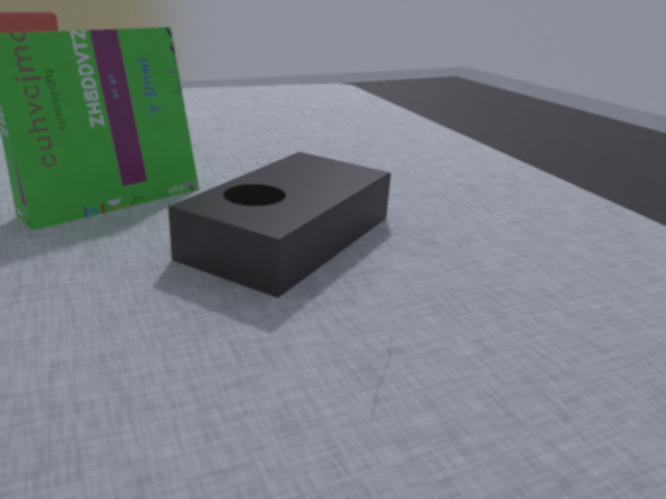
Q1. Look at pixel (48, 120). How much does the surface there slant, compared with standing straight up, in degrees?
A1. 14

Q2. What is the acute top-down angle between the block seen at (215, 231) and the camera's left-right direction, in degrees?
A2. 60

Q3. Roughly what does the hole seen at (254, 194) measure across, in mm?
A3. 27

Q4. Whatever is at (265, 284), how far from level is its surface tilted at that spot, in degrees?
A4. 90

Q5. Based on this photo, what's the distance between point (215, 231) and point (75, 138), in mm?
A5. 99

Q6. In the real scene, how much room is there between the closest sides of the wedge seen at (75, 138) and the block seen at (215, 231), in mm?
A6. 47

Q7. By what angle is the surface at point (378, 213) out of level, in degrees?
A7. 90

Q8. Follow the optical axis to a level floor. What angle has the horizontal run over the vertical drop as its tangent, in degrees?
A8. 64

